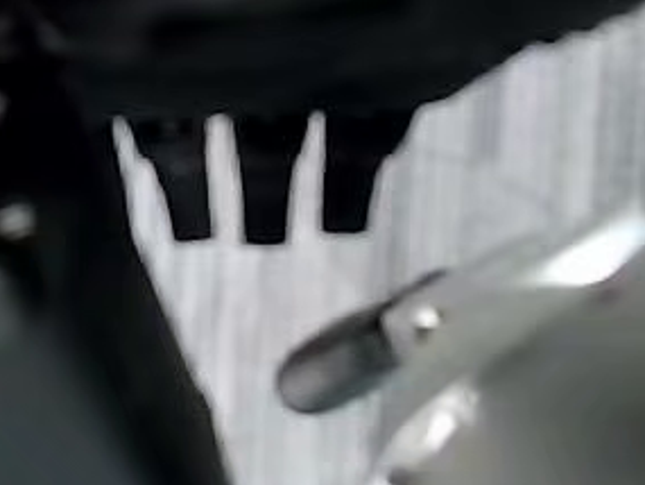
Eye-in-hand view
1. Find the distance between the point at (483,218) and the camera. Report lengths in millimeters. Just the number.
605
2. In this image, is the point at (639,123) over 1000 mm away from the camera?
No
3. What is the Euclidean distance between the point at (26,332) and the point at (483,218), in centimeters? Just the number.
56.8
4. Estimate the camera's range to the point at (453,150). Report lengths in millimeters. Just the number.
606
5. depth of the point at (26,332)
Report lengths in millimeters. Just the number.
62
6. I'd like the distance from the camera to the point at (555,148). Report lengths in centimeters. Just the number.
61.0
